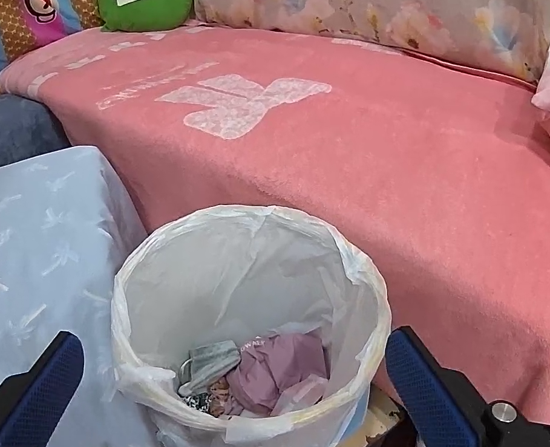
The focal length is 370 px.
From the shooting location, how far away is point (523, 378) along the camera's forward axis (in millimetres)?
292

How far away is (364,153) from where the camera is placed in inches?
18.34

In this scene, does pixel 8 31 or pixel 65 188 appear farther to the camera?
pixel 8 31

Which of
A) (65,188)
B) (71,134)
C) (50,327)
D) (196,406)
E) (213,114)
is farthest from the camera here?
(71,134)

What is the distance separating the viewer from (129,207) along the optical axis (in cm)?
57.2

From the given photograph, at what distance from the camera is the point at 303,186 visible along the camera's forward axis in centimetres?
41.2

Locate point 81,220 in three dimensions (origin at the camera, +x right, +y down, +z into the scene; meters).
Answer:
(-0.238, -0.005, 0.420)

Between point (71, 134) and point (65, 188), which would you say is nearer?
point (65, 188)

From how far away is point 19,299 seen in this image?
12.44 inches

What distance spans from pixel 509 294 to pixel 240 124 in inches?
15.90

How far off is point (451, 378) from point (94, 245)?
38.9cm

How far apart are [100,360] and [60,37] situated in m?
1.242

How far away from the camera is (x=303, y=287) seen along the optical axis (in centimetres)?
44.0

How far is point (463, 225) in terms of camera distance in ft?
1.191

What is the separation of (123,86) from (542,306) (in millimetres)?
749

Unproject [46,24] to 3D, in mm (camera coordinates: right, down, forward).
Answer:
(-749, -688, 965)

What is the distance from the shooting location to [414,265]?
0.344 m

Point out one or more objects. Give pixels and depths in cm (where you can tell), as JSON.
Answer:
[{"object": "bag-lined waste bin", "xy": [252, 334]}, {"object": "pink blanket", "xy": [385, 165], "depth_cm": 44.6}]
